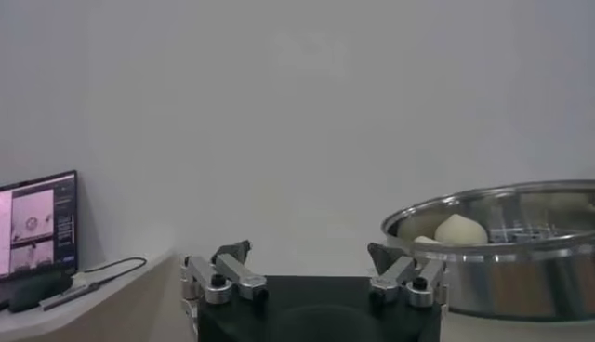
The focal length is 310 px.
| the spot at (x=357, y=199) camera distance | 728 mm. |
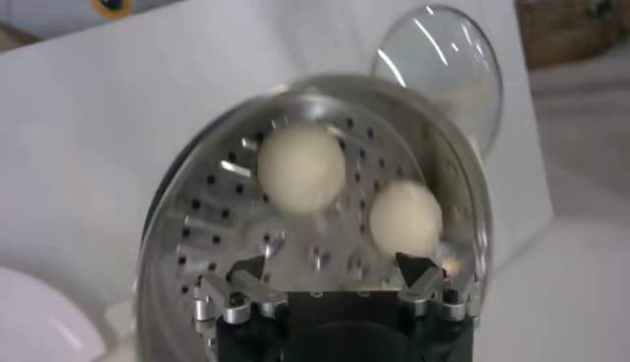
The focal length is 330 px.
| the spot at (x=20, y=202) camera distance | 330 mm. |
